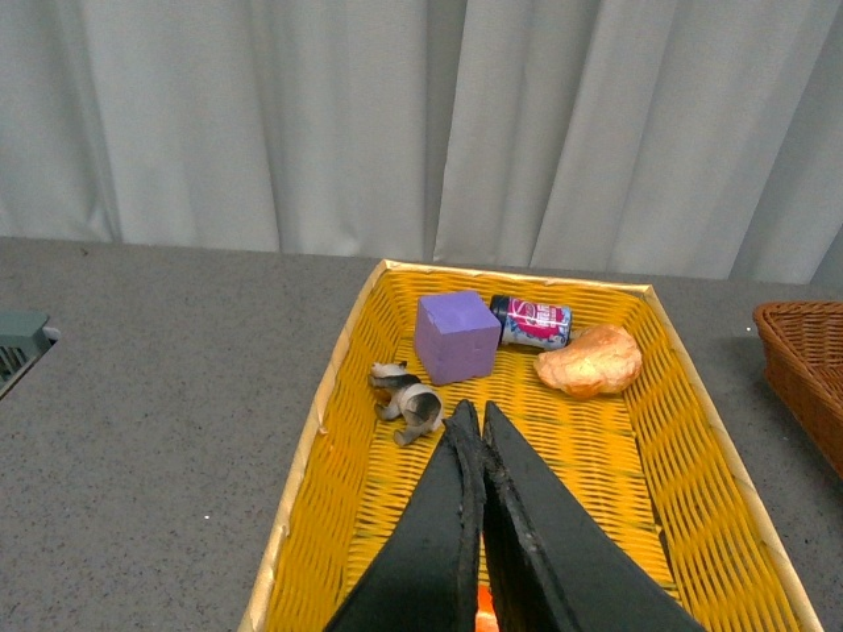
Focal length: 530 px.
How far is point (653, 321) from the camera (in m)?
0.492
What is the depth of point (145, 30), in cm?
53.3
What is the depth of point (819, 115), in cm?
58.5
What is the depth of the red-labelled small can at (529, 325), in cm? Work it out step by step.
Actual span ≈ 4.1 cm
Edges: (527, 344), (532, 302)
Apparent span = √((532 - 527)² + (344 - 302)²) = 42 px
Depth = focal length · actual span / apparent span = 530 · 4.1 / 42 = 51.7 cm
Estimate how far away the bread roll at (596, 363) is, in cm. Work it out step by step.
Actual span ≈ 8.4 cm
Edges: (553, 387), (635, 342)
Apparent span = √((635 - 553)² + (387 - 342)²) = 94 px
Depth = focal length · actual span / apparent span = 530 · 8.4 / 94 = 47.4 cm
